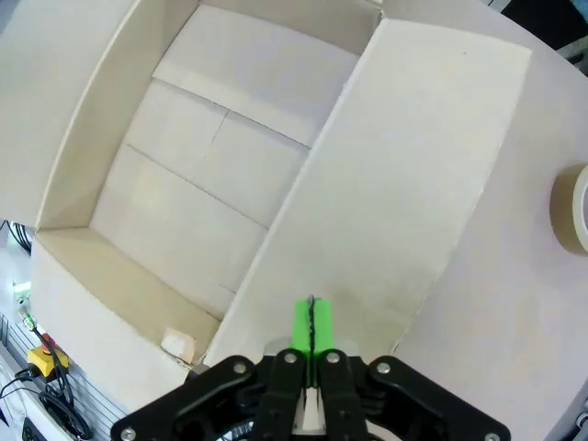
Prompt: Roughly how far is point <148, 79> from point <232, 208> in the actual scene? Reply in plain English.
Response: Around 0.208 m, point to point.

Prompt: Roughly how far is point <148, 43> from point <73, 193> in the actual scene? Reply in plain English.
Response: Around 0.205 m, point to point.

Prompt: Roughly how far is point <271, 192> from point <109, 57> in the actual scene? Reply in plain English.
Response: Around 0.241 m, point to point.

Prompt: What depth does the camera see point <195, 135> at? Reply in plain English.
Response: 0.366 m, roughly.

